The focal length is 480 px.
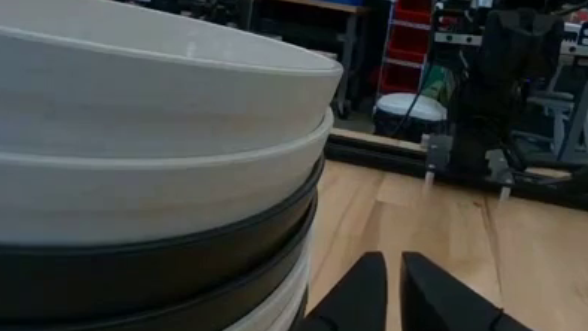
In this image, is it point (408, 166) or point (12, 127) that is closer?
point (12, 127)

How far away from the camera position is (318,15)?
3.66 metres

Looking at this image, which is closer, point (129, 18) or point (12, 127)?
point (12, 127)

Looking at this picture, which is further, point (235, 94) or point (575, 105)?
point (575, 105)

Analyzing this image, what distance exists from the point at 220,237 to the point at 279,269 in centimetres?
3.3

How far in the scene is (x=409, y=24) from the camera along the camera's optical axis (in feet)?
11.60

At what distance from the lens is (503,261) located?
472mm

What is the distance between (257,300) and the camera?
5.64 inches

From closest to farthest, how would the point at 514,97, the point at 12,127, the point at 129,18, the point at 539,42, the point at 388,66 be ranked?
the point at 12,127, the point at 129,18, the point at 539,42, the point at 514,97, the point at 388,66

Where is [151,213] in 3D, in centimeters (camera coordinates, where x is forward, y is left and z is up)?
(10.9, 3.1, -1.1)

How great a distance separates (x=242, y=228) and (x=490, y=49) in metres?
0.43

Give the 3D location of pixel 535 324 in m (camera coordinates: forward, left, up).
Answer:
(0.373, -0.201, -0.133)

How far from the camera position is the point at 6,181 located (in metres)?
0.10

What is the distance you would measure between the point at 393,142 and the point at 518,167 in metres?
0.22

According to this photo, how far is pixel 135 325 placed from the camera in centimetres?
11.9

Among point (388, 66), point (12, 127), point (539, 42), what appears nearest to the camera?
point (12, 127)

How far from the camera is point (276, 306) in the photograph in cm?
15.4

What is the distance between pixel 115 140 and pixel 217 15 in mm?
1827

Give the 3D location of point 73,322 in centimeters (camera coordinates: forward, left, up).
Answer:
(11.4, 4.9, -3.6)

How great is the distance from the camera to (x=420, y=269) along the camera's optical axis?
9.0cm

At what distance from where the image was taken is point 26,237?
0.10 metres

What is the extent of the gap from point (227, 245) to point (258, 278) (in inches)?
0.78
